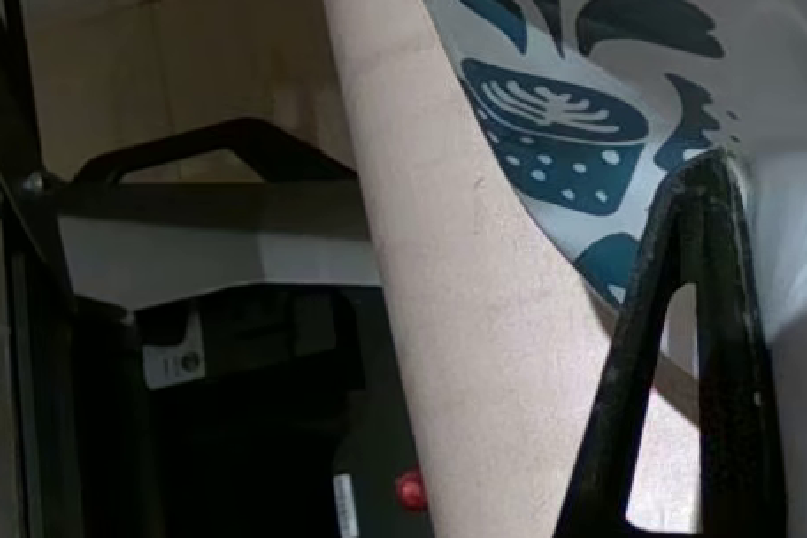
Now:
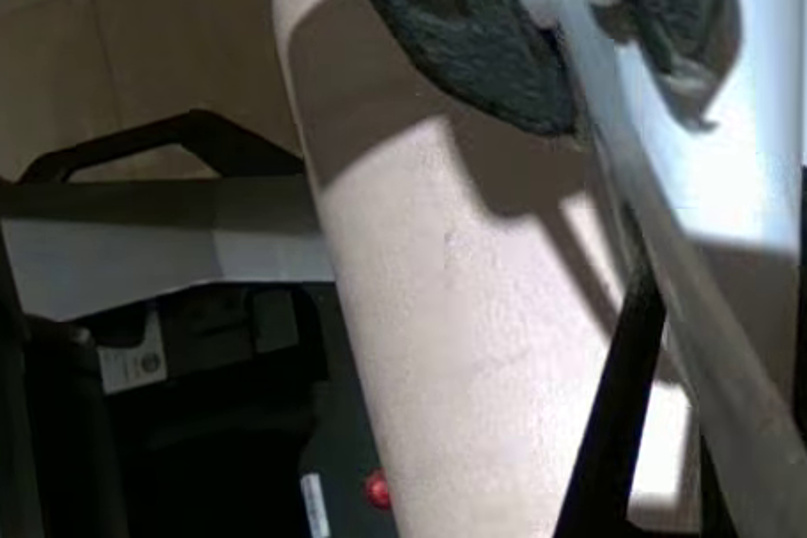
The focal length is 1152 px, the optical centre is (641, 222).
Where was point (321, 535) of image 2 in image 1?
[350, 535]
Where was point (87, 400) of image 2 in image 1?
[129, 382]
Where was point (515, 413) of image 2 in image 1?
[538, 348]
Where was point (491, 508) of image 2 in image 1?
[511, 439]
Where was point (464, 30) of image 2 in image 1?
moved
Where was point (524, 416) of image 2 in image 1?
[547, 351]
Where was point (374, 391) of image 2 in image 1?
[403, 330]
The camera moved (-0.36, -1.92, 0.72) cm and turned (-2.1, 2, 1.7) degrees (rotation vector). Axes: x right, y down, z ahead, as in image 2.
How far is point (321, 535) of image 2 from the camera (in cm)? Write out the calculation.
Match in image 1: (350, 535)
Lens distortion: small
Without the rotation = (350, 535) rotated by (2.1, -2, -1.7) degrees = (319, 502)
Shift in y = 502 − 535 = -33 px
Pixels from centre = 502 − 222 = 280 px
Depth = (focal length × move down − pixels from centre × move ahead) ÷ shift = (1152 × (-1.92) − 280 × 0.72) ÷ (-33) = (-2211.84 − 201.6) ÷ (-33) = -2413.44 ÷ (-33) = 73.1 cm
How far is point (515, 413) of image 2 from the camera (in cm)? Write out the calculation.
Match in image 1: (538, 348)
Lens distortion: small
Without the rotation = (538, 348) rotated by (2.1, -2, -1.7) degrees = (501, 309)
Shift in y = 309 − 413 = -104 px
Pixels from centre = 309 − 222 = 87 px
Depth = (focal length × move down − pixels from centre × move ahead) ÷ shift = (1152 × (-1.92) − 87 × 0.72) ÷ (-104) = (-2211.84 − 62.64) ÷ (-104) = -2274.48 ÷ (-104) = 21.9 cm
